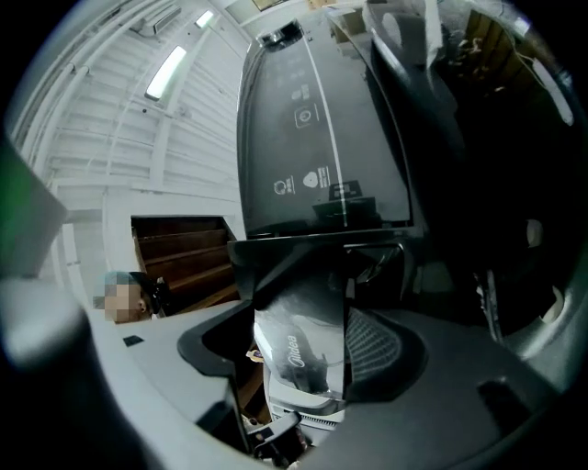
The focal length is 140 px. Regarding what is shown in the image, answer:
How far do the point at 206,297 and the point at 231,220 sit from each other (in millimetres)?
1204

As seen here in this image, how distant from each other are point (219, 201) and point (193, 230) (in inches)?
21.00

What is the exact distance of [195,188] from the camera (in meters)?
1.648

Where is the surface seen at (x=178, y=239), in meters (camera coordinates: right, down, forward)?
(-1.278, 0.054, 1.245)

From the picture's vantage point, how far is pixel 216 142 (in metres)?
1.959

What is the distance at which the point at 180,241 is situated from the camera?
1.262 m

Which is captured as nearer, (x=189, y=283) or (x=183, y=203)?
(x=189, y=283)

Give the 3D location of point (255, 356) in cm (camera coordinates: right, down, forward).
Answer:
(-22.3, 66.2, 59.5)

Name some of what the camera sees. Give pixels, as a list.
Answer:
- detergent drawer (302, 340)

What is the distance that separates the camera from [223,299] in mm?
1217

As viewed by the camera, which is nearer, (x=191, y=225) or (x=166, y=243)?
(x=166, y=243)

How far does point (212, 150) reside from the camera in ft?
6.244

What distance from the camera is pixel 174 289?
91.3cm

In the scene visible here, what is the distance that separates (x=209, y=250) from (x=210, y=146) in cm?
172.5

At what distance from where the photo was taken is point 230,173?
228.1cm

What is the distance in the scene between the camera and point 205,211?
1571mm

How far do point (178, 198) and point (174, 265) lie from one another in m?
0.731

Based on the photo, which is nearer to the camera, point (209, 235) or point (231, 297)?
point (231, 297)
